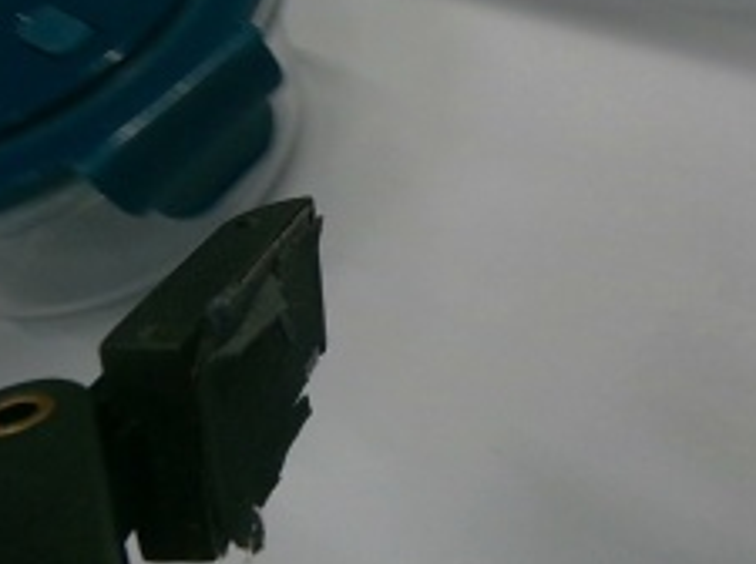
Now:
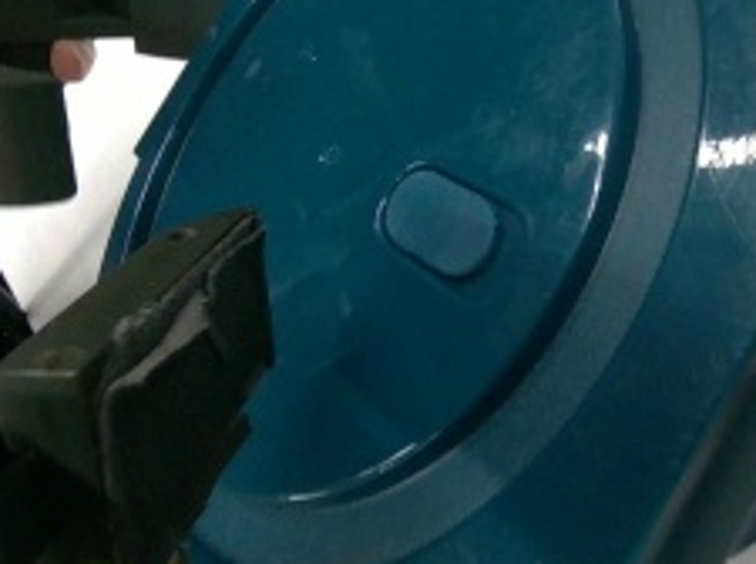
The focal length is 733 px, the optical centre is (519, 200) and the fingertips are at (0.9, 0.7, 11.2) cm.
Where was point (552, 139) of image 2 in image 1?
[135, 3]
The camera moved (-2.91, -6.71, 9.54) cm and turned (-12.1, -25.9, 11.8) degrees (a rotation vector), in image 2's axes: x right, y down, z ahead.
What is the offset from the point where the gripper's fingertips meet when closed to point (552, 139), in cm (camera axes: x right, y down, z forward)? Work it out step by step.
In image 1: (135, 3)
Lens distortion: small
With the camera's turn undone = (135, 3) rotated by (12.1, 25.9, -11.8) degrees = (439, -91)
Shift in y = -91 - 139 = -230 px
Pixels from centre = -91 - 200 = -291 px
Depth = (focal length * move down - pixels from centre * move ahead) / shift = (733 * (-6.71) - (-291) * 9.54) / (-230) = (-4918.43 - (-2776.14)) / (-230) = -2142.29 / (-230) = 9.3 cm
Right of the camera = (x - centre x) * depth / focal length = (552 - 519) * 9.3 / 733 = 0.4 cm
Down from the camera = (y - centre y) * depth / focal length = (139 - 200) * 9.3 / 733 = -0.8 cm
From the fingertips = (right, down, depth) - fingertips = (0.4, -0.8, 9.3) - (0.9, 0.7, 11.2) = (-0.5, -1.5, -1.9) cm
Between the fingers? no
